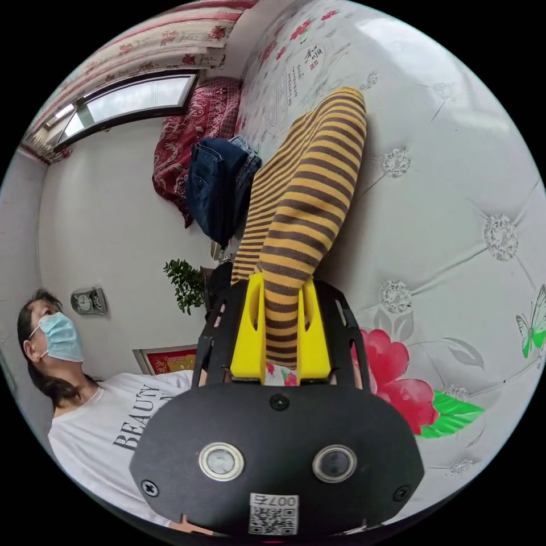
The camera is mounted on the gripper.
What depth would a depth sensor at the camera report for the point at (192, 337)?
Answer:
approx. 1.6 m
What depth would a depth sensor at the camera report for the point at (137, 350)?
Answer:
approx. 1.4 m
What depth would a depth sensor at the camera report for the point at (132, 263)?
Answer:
approx. 1.2 m
